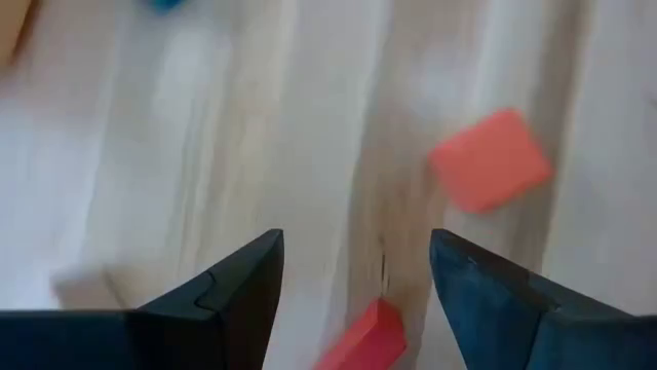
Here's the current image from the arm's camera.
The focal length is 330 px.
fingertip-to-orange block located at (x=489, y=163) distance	2.2 in
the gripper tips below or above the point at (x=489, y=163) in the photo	below
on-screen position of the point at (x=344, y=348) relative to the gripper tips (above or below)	below
